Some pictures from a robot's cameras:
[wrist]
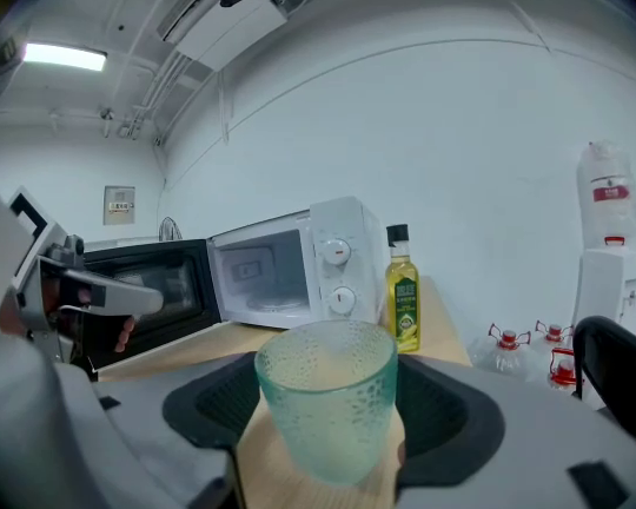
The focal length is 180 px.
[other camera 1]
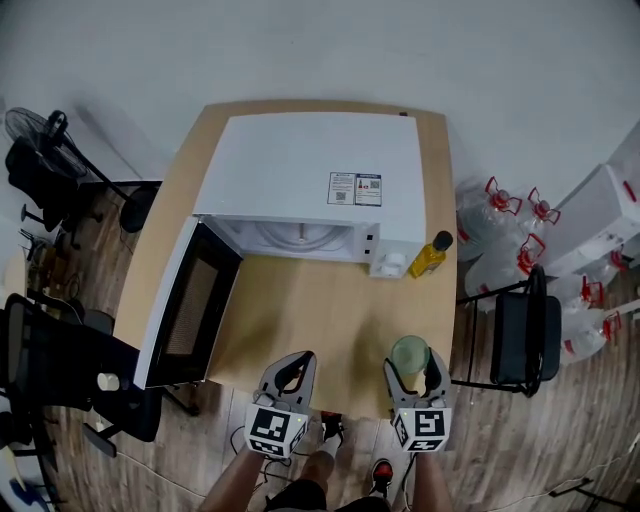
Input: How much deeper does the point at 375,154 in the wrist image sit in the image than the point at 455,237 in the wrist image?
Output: 6 inches
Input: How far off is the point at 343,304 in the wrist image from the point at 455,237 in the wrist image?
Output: 29 inches
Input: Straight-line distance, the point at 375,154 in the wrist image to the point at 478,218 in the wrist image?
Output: 23 inches
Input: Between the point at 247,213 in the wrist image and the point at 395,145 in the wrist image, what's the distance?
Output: 42 inches
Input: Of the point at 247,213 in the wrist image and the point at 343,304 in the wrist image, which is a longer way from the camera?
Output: The point at 247,213 in the wrist image
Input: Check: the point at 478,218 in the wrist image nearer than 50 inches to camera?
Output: Yes
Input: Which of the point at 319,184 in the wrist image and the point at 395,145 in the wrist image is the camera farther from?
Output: The point at 319,184 in the wrist image
